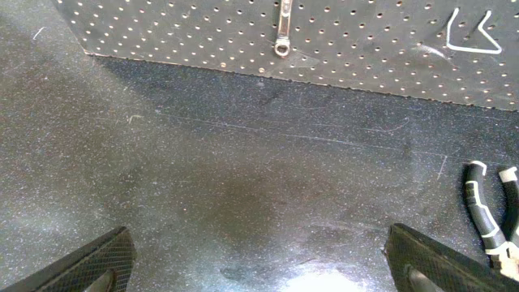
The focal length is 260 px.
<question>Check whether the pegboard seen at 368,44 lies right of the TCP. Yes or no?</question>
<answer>Yes</answer>
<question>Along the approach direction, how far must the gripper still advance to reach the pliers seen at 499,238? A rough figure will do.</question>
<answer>That'd be 14 centimetres.</answer>
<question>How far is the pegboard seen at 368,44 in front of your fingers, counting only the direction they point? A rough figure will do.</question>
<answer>The pegboard seen at 368,44 is 25 centimetres ahead.</answer>
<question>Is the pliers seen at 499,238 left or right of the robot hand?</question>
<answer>Right.</answer>
